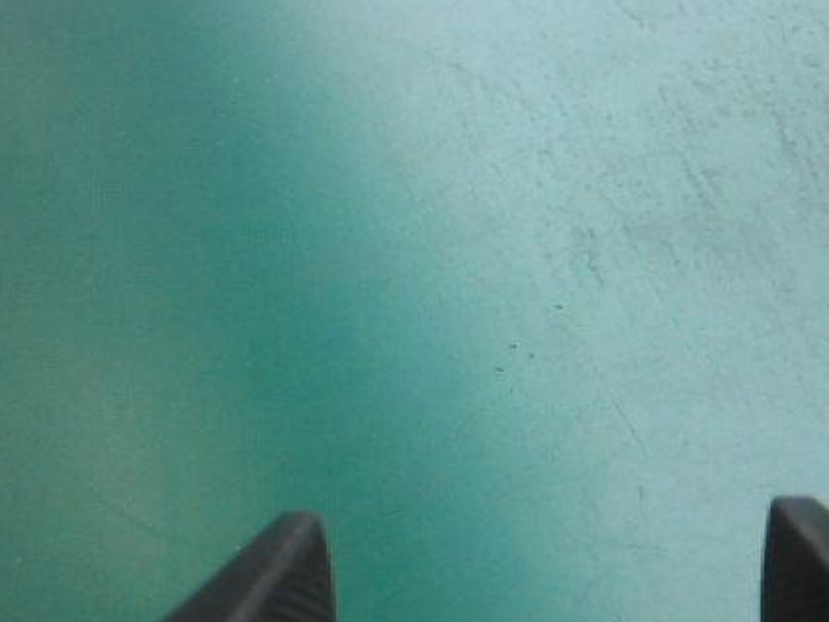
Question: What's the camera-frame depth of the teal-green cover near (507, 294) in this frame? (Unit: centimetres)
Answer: 47.6

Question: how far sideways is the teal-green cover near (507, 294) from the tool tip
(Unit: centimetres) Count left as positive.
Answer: 1.3

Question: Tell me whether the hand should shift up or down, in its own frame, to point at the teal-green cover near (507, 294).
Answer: down

